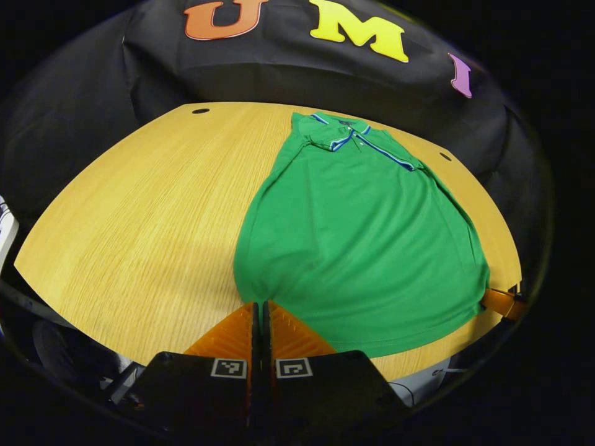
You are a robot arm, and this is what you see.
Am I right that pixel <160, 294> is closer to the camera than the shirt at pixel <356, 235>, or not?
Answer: yes
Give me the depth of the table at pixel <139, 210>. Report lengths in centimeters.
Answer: 17.8 cm
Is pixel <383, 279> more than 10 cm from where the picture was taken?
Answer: yes
